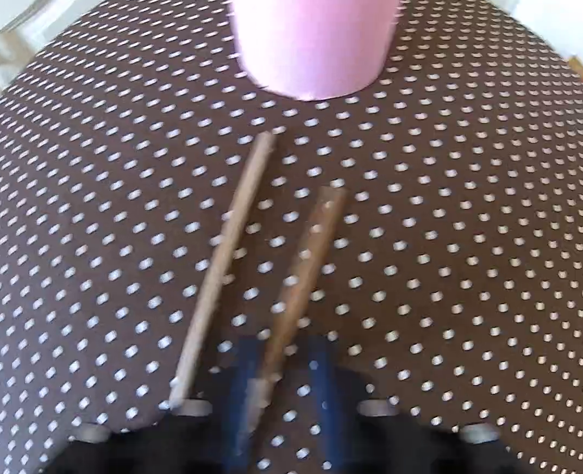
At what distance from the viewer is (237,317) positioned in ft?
0.406

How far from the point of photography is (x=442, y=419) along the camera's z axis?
11.3cm

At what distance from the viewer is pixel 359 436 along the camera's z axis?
0.068 meters

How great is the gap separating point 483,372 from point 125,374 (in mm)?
151

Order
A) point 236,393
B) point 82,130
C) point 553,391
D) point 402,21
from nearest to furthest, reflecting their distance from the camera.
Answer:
1. point 236,393
2. point 553,391
3. point 82,130
4. point 402,21

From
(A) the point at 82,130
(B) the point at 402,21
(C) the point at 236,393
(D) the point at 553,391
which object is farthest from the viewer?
(B) the point at 402,21

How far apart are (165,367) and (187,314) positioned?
0.023 metres

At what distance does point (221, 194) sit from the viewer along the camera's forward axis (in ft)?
0.450

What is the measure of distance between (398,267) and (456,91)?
0.112 meters

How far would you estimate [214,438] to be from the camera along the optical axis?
6.8 cm

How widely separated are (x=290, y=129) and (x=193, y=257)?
0.232 ft

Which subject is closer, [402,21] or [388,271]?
[388,271]

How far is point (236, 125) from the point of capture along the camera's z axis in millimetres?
147

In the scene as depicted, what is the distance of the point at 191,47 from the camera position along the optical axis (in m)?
0.163

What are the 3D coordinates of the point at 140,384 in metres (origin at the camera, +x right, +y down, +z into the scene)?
(-0.060, 0.058, 0.114)

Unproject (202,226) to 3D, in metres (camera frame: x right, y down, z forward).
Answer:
(-0.036, -0.004, 0.133)

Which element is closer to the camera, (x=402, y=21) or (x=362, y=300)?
(x=362, y=300)

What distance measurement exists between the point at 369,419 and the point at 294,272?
68mm

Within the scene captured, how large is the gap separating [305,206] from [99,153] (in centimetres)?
10.6

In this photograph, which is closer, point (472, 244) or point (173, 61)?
point (472, 244)

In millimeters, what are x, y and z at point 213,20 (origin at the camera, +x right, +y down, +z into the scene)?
(-46, -133, 170)

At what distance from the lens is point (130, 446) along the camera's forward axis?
0.062 m

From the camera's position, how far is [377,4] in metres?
0.104
